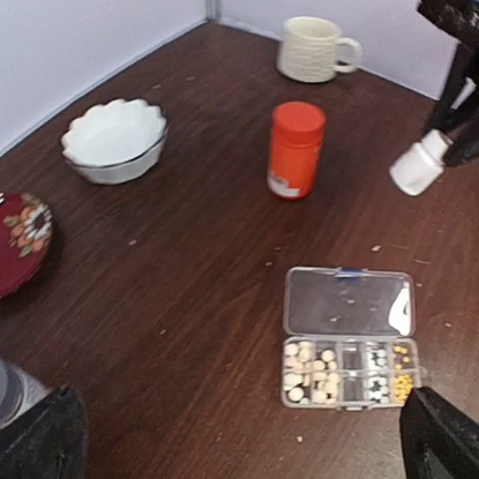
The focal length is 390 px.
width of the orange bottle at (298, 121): 5.2 cm.
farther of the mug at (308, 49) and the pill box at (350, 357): The mug.
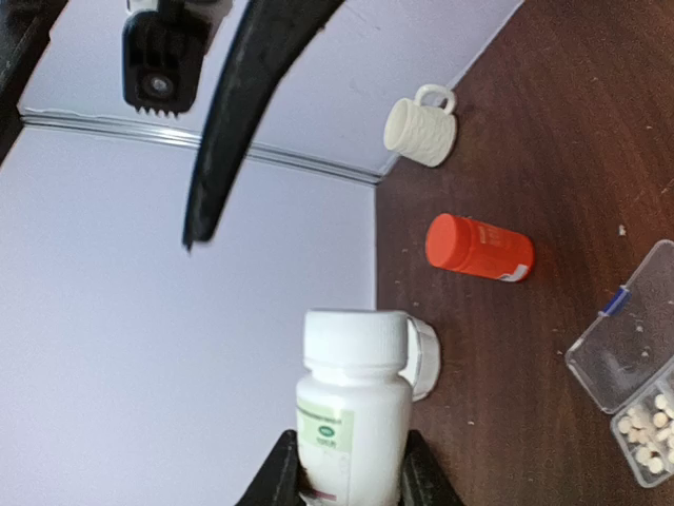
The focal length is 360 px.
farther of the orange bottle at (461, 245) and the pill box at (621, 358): The orange bottle.
